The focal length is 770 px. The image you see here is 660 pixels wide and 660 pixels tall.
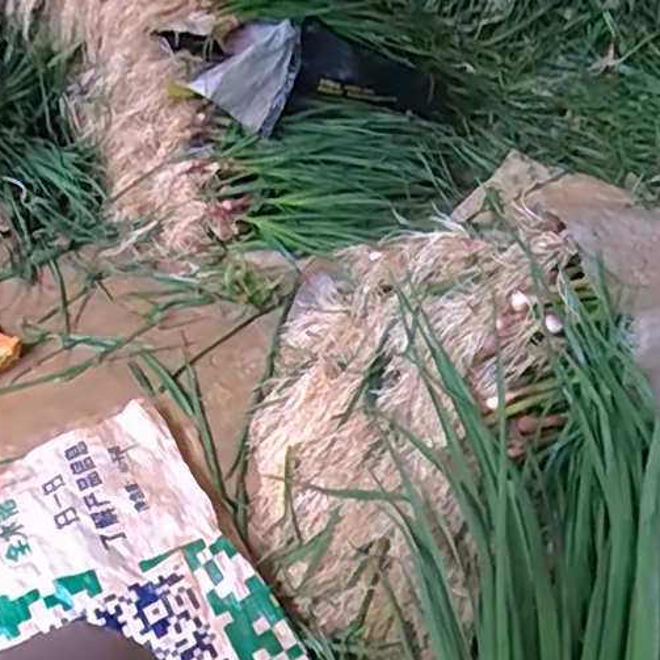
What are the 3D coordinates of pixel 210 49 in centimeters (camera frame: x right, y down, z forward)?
(-18.9, -44.4, 120.9)

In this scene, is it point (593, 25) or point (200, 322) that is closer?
point (200, 322)

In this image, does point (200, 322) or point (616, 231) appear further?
point (200, 322)

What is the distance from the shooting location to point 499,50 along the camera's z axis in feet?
5.735

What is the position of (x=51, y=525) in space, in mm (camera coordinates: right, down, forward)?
(-333, 234, 921)

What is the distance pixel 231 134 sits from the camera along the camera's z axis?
1.258 meters

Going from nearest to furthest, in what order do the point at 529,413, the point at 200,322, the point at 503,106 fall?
1. the point at 529,413
2. the point at 200,322
3. the point at 503,106

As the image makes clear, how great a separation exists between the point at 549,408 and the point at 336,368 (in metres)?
0.358

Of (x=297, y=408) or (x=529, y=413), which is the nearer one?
(x=529, y=413)

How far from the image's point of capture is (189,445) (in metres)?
1.082

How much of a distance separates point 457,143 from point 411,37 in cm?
22.8

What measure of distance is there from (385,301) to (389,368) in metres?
0.101

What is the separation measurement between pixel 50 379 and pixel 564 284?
80.6 centimetres

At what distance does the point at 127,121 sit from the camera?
50.09 inches

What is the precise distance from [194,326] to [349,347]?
0.404m

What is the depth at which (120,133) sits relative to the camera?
1.288m

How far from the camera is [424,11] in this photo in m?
1.819

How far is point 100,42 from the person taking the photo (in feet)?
3.821

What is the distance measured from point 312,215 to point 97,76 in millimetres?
407

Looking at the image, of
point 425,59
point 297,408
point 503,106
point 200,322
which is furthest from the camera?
point 503,106

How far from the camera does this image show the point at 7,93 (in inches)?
52.56

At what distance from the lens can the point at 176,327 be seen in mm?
1201

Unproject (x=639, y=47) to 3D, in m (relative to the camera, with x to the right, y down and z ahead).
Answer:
(0.729, -0.664, 1.808)
